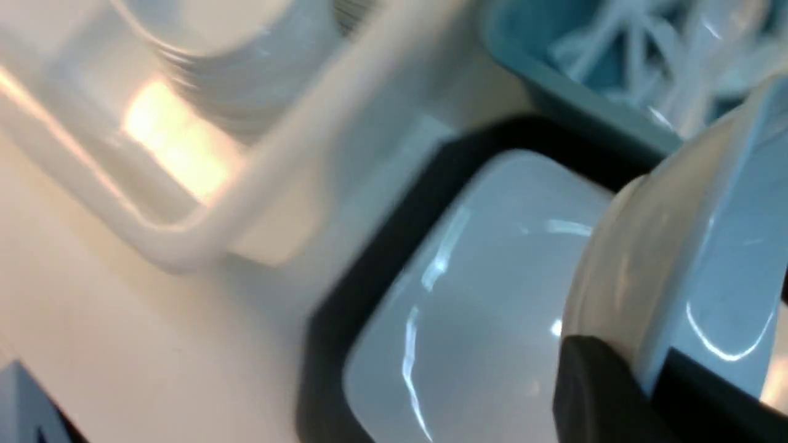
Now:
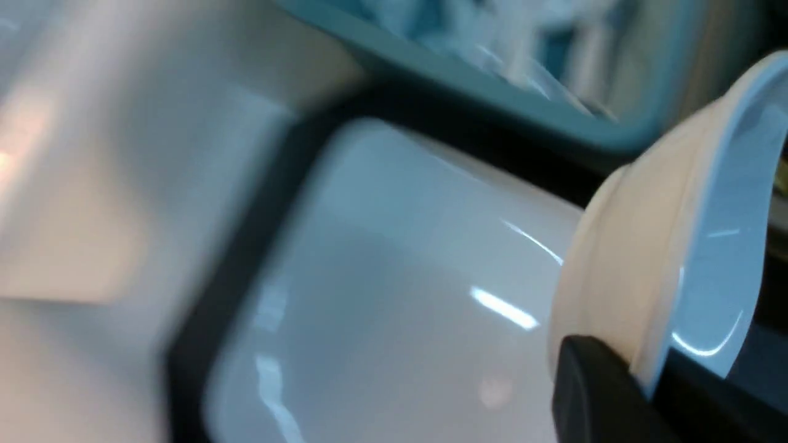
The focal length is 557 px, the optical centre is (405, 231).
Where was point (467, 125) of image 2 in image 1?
[626, 170]
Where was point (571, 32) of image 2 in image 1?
[737, 99]
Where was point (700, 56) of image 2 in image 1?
out of view
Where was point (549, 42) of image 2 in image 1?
[715, 105]
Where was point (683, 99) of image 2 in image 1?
out of view
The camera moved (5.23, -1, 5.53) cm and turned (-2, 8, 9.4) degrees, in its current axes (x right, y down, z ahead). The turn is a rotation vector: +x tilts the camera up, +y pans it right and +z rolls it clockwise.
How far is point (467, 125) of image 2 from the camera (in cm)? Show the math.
Same point in image 1: (626, 170)
Lens distortion: small
Corrected for the turn = (626, 170) rotated by (2, -8, -9.4) degrees = (528, 125)
Parallax in x = 528 − 467 = 61 px
Pixels from centre = 528 − 405 = 123 px
Depth = (focal length × move right − pixels from centre × move ahead) ÷ parallax = (557 × 5.23 − 123 × 5.53) ÷ 61 = (2913.11 − 680.19) ÷ 61 = 2232.92 ÷ 61 = 36.6 cm
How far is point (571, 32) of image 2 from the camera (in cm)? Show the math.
Same point in image 1: (737, 99)
Lens distortion: small
Corrected for the turn = (737, 99) rotated by (2, -8, -9.4) degrees = (617, 44)
Parallax in x = 617 − 571 = 46 px
Pixels from centre = 617 − 405 = 212 px
Depth = (focal length × move right − pixels from centre × move ahead) ÷ parallax = (557 × 5.23 − 212 × 5.53) ÷ 46 = (2913.11 − 1172.36) ÷ 46 = 1740.75 ÷ 46 = 37.8 cm
